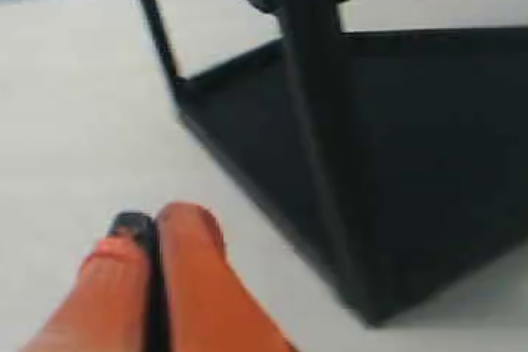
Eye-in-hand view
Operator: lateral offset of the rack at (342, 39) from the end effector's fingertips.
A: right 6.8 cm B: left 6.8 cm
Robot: A
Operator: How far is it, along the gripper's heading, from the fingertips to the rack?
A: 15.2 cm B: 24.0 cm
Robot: A
